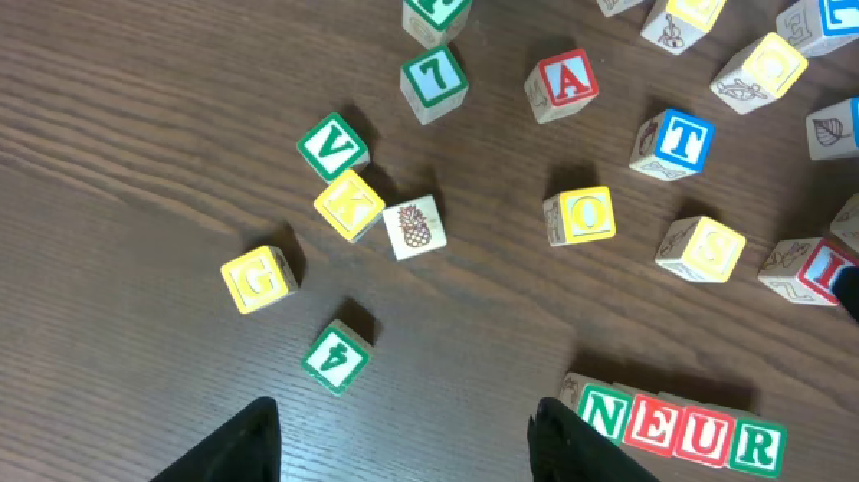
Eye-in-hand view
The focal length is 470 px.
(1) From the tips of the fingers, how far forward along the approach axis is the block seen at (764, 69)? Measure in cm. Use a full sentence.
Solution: Looking down the gripper's axis, the fingertips are behind the block seen at (764, 69) by 22.3 cm.
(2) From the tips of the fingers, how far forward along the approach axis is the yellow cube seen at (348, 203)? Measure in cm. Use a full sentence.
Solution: Looking down the gripper's axis, the fingertips are behind the yellow cube seen at (348, 203) by 18.1 cm.
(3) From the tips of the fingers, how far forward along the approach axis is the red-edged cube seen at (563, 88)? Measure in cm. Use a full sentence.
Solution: Looking down the gripper's axis, the fingertips are behind the red-edged cube seen at (563, 88) by 21.5 cm.
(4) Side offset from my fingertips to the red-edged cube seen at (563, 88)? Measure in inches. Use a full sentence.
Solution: The lateral shift required before the jaws line up with the red-edged cube seen at (563, 88) is 3.7 in to the right.
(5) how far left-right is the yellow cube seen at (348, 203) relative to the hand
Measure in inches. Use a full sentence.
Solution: Measured left/right from the fingertips, the yellow cube seen at (348, 203) sits 1.2 in to the left.
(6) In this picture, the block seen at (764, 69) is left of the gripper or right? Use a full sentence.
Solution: Measured against the claw, the block seen at (764, 69) lies right.
